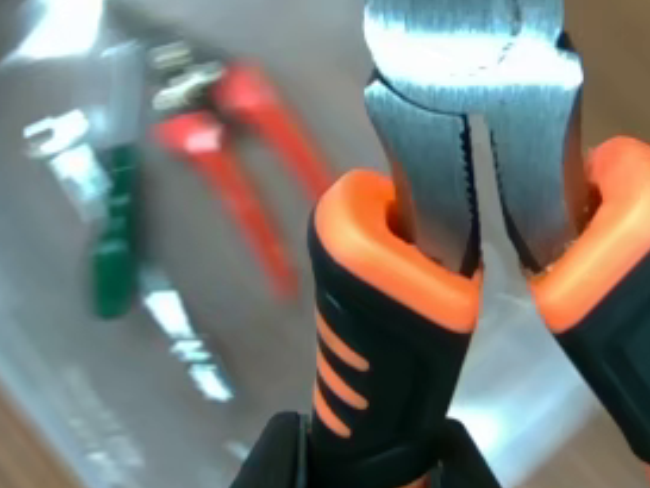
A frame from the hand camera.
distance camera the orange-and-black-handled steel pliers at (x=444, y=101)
around 2.6 inches
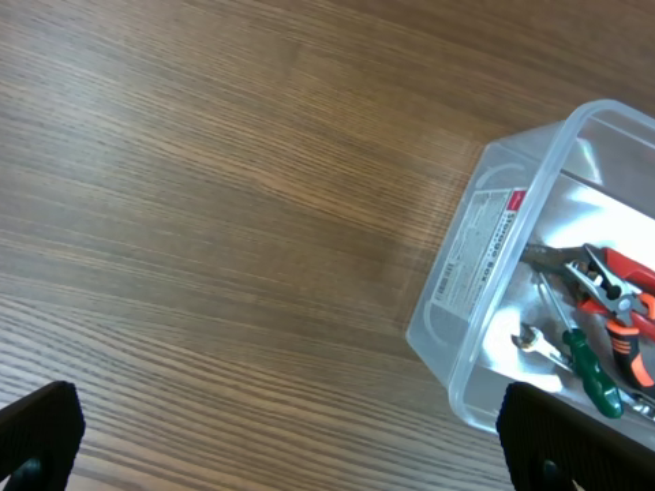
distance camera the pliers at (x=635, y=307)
around 13.9 inches
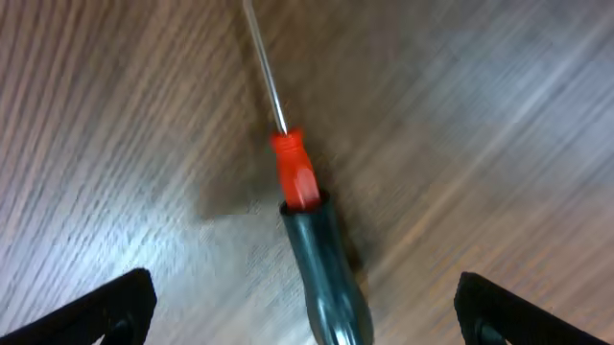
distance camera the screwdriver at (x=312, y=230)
around 3.9 inches
